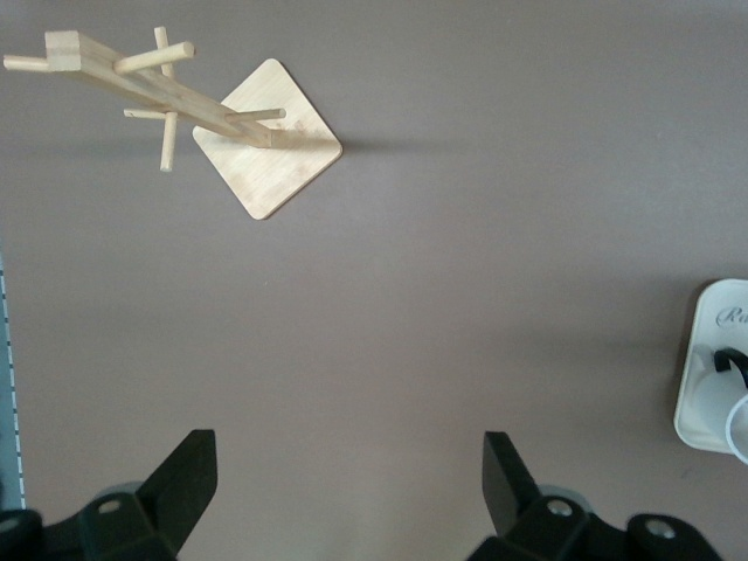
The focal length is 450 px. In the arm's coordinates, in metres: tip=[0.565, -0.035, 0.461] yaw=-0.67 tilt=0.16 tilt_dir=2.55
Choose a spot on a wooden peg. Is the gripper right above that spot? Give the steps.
Wooden peg: pixel (180, 52)
Going straight down, the gripper lands at: (425, 295)
Offset right in the image ≈ -0.134 m
Offset up in the image ≈ 0.201 m
Image right, in the arm's axes = (cos(yaw), sin(yaw)) = (cos(-0.67), sin(-0.67)) = (0.784, -0.621)
Image up, in the arm's axes = (-sin(yaw), cos(yaw)) = (0.621, 0.784)
Move = offset right × image right + offset up × image up = -0.134 × (0.784, -0.621) + 0.201 × (0.621, 0.784) = (0.020, 0.241) m
New position = tip + move = (0.565, -0.035) + (0.020, 0.241) = (0.585, 0.206) m
Distance to move = √(0.020² + 0.241²) = 0.242 m
Lined up (within 0.02 m)? 0.242 ≥ 0.02, so no
